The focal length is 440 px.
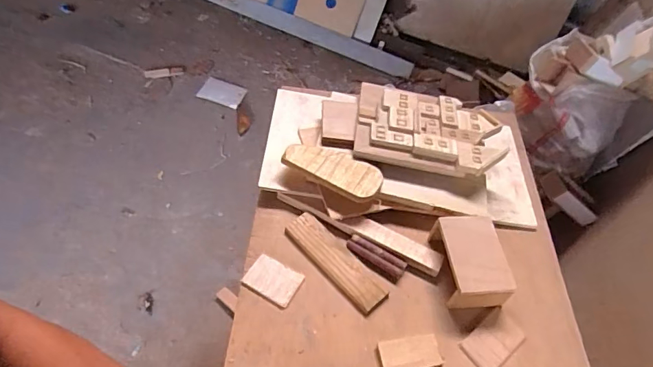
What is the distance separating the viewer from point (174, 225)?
156.9 cm

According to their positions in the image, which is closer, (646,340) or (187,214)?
(646,340)

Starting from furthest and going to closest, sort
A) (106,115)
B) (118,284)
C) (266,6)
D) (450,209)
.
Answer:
(266,6)
(106,115)
(118,284)
(450,209)

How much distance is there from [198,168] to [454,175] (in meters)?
1.207

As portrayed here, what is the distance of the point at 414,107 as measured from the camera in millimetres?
828

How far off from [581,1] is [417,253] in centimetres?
199.9

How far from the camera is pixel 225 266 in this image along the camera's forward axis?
4.981 feet

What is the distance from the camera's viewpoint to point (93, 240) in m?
1.477

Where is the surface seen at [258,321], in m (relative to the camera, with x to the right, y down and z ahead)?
(-0.098, 0.199, 0.635)

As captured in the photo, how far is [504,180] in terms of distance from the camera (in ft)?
2.778

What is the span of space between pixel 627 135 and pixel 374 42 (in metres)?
1.280

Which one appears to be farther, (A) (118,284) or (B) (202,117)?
(B) (202,117)

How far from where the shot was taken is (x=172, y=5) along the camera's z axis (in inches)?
91.02

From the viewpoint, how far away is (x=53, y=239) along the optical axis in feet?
4.736

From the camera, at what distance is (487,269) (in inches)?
25.69

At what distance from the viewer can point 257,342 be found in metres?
0.617

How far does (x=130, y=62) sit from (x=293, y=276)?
5.656 ft

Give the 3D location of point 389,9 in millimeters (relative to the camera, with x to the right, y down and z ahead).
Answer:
(324, -898, 2275)

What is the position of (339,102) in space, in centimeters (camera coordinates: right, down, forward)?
(2.6, -15.6, 85.3)

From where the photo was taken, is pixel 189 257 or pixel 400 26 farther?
pixel 400 26

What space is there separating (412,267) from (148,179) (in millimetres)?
1268

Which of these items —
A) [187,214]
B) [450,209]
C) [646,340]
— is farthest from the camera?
[187,214]

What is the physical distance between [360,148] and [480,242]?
0.250 meters
